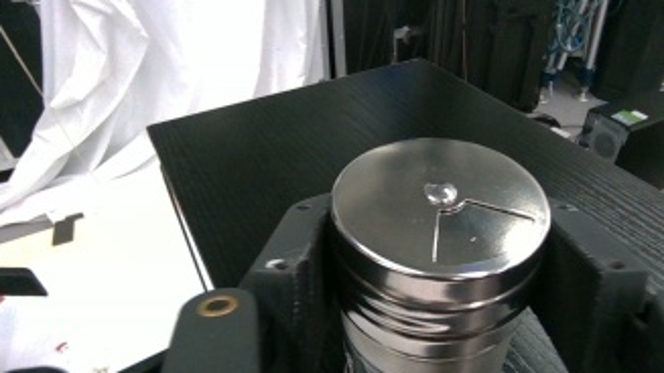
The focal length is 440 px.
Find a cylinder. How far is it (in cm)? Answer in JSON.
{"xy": [439, 209], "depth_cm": 6.5}
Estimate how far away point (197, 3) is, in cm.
150.0
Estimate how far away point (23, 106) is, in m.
1.47
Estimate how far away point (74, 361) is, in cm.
37.7
